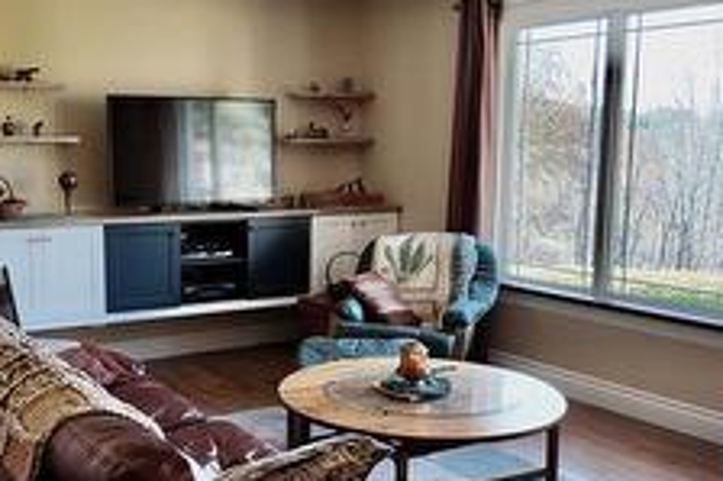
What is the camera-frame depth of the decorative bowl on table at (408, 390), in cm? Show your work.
Opposite edges: (376, 389), (451, 388)
Actual size across the line of sight ≈ 26.2 cm
Size in pixels = √((451 − 376)² + (389 − 388)²) = 75 px
Focal length ≈ 900 px
Depth = focal length × actual size / size in pixels = 900 × 26.2 / 75 = 314.4 cm
